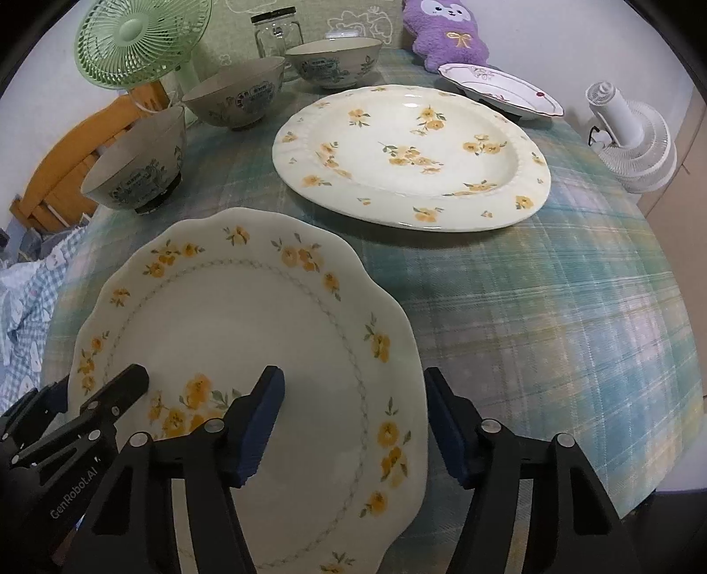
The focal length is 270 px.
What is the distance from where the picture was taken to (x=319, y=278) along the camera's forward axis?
0.12 metres

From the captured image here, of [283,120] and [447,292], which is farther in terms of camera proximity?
[283,120]

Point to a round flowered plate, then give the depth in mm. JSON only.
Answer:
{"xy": [410, 154], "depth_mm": 188}

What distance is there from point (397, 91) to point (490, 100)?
0.11 meters

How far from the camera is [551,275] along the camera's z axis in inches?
5.51

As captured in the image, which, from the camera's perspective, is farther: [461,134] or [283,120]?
[283,120]

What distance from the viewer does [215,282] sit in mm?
141

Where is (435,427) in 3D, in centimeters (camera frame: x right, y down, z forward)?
(3.1, 4.7, 9.0)

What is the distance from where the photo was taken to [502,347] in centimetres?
12.6

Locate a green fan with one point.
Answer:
[132, 35]

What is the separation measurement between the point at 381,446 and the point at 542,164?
0.21 m

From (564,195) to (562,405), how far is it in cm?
17.8

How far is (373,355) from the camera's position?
0.345 ft

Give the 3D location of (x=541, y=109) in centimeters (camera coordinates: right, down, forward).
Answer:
(25.7, -26.0, 22.8)

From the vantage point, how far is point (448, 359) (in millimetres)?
127

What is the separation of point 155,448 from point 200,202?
204 mm

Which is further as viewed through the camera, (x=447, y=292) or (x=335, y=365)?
(x=447, y=292)

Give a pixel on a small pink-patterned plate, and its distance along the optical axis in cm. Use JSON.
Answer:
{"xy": [499, 90], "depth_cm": 26.2}

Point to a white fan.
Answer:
[636, 141]

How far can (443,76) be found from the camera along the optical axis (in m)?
0.23

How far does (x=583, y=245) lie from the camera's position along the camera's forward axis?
148mm
